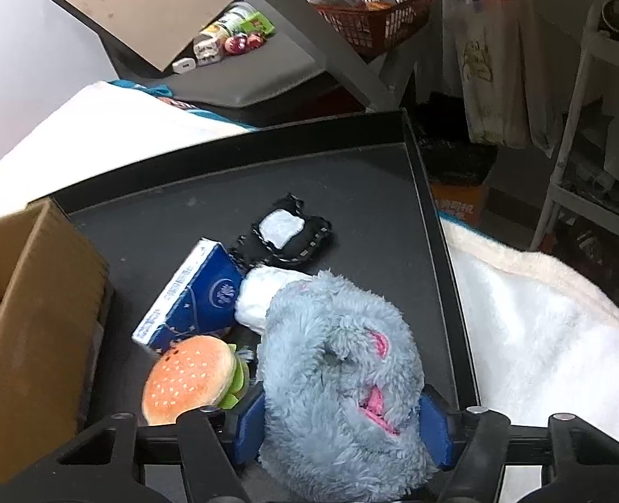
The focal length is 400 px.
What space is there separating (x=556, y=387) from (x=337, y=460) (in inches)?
5.05

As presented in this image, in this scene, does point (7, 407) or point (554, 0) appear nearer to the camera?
point (7, 407)

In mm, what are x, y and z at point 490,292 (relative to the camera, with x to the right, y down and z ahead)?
(100, 21, 207)

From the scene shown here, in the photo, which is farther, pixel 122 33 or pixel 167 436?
pixel 122 33

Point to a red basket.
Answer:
(378, 8)

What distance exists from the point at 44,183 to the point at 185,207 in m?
0.288

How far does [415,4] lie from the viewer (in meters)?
0.471

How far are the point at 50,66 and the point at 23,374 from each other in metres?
1.533

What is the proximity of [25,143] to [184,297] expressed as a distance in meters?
0.648

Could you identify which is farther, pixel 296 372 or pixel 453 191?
pixel 453 191

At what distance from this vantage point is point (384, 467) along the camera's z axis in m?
0.109

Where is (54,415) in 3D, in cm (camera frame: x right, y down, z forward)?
(-14.6, 8.6, 17.9)

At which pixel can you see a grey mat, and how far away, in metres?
(247, 73), 0.556 metres

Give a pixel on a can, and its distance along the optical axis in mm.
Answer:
[237, 19], 687 mm

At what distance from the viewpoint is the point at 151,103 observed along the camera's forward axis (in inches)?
18.87

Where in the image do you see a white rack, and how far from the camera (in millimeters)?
[571, 125], 413 millimeters

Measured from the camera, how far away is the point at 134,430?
0.258ft

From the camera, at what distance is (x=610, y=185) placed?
439 mm

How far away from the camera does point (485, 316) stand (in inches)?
7.85

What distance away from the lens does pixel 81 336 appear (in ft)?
0.708

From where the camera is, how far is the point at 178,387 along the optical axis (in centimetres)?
16.1
